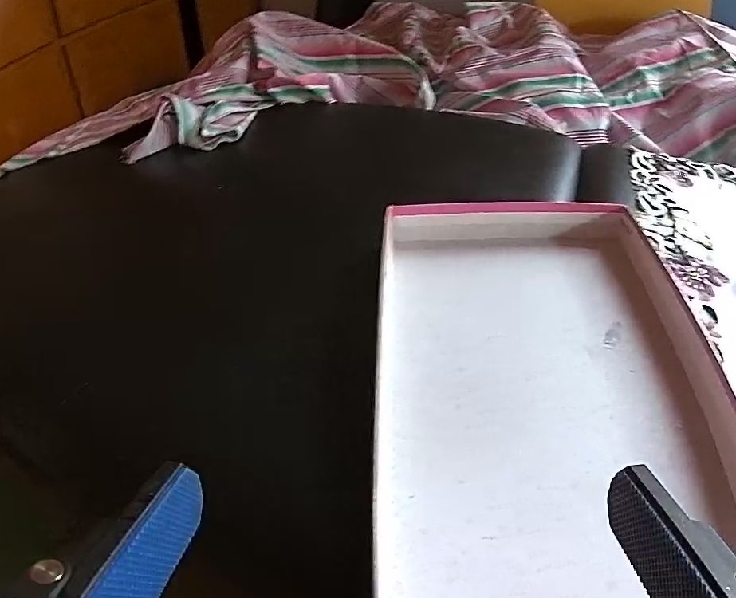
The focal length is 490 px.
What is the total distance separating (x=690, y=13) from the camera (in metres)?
0.665

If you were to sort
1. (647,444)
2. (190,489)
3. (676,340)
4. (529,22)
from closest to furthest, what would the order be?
1. (190,489)
2. (647,444)
3. (676,340)
4. (529,22)

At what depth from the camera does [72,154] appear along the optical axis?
0.643 m

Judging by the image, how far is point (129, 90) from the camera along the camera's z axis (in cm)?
100.0

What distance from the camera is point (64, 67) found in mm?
806

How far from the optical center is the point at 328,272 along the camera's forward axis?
0.363m

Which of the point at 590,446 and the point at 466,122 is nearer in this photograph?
the point at 590,446

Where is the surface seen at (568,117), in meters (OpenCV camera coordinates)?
(0.283, -0.264, 0.628)

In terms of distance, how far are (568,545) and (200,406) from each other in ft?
0.714

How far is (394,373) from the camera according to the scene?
27.7 centimetres

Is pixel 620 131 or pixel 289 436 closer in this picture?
pixel 289 436

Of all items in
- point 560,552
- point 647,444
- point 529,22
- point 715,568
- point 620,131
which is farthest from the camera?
point 529,22

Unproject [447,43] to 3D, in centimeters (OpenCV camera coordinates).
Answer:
(13.3, -45.2, 77.1)

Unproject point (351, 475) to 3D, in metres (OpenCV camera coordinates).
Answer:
(-0.009, 0.090, 0.239)

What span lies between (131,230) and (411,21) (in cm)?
75.0

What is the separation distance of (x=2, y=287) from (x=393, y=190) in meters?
0.413

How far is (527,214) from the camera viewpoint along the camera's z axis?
349 millimetres

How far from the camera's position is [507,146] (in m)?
0.506

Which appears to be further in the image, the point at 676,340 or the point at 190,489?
the point at 676,340

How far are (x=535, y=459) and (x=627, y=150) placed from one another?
417 mm

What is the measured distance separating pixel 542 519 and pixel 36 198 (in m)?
0.685

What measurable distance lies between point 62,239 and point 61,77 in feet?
2.071

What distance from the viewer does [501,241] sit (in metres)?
0.359
